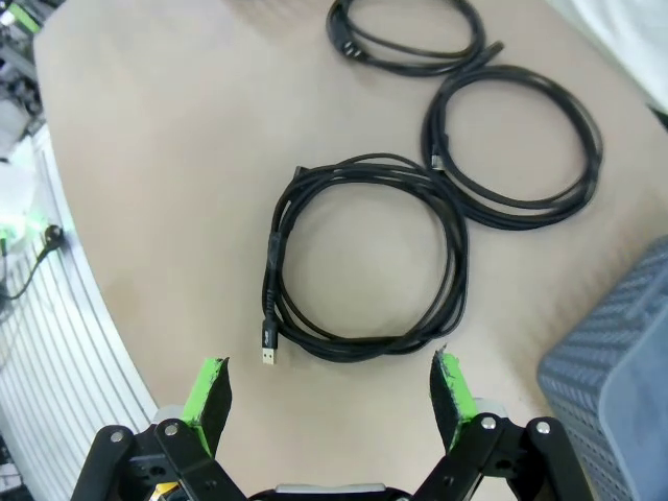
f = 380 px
Range to the spot at pixel 380,436? Reply in plain English.
28.5 cm from the camera.

Say whether the spot at pixel 498,122 is located less than 40 cm from the camera that shot this.
yes

How far off is the spot at pixel 552,16 from whoever took this picture? Reply in plain English.
It's roughly 31.6 cm from the lens.

Could you work out the distance between the spot at pixel 552,16 and the spot at pixel 132,406? Reply in plain English.
~75.9 cm

